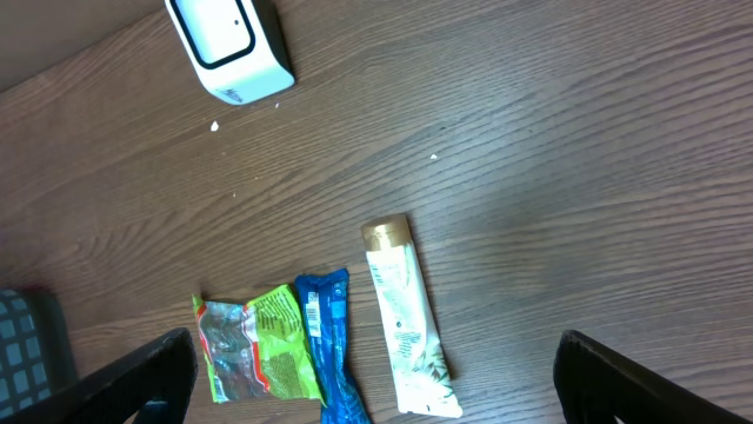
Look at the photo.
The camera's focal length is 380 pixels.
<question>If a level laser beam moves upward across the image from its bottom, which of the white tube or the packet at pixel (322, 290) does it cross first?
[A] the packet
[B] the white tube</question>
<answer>B</answer>
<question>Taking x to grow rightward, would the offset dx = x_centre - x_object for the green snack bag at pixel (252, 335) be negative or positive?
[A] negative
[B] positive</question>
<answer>B</answer>
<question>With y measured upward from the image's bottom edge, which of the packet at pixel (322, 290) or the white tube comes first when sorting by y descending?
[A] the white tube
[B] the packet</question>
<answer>B</answer>
